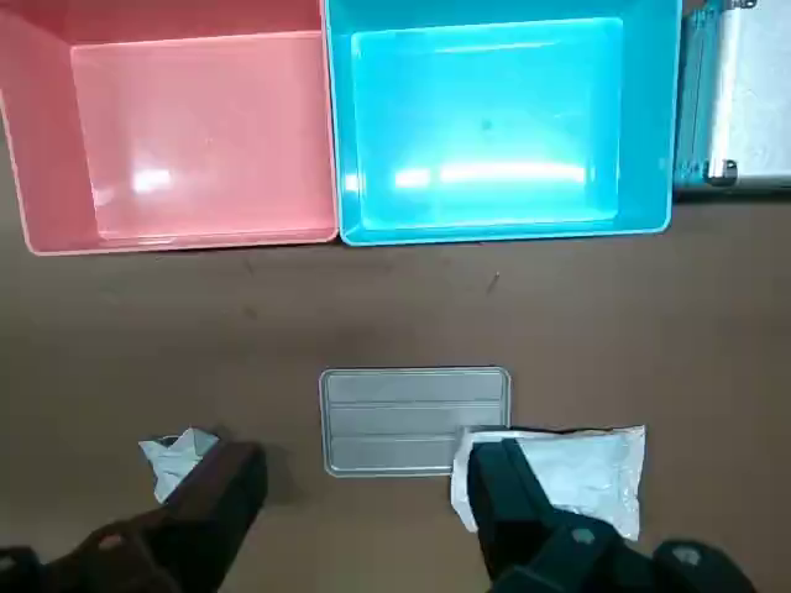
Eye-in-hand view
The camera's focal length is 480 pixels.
Input: Seen from the camera, which is farther off, the silver metal case @ (x=739, y=99) or the white wrapper @ (x=574, y=476)?
Output: white wrapper
Input: How far is the brown table @ (x=371, y=309) away from the pink box @ (x=204, y=136)? Use cm. Number only.
Output: 28.1
